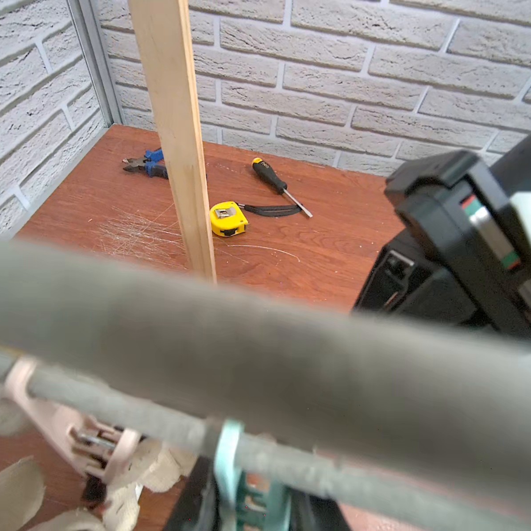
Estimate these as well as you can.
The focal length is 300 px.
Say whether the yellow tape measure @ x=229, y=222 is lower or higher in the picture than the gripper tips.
higher
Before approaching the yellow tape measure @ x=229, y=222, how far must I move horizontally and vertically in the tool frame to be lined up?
left by 4.3 cm, then down by 5.6 cm
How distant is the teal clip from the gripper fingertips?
approx. 1.7 cm
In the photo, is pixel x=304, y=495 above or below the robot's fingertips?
below
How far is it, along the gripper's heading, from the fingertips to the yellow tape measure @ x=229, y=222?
approx. 39.0 cm
